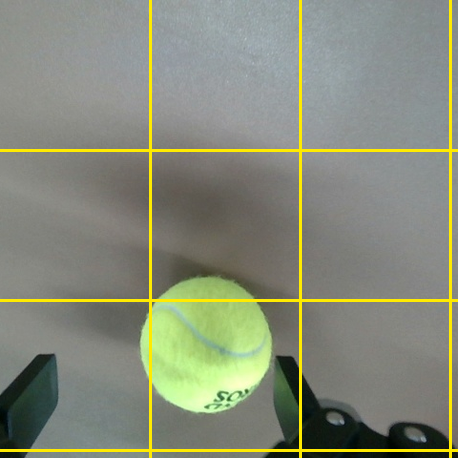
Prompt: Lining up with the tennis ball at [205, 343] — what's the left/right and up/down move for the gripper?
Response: Right by 16 mm, up by 8 mm

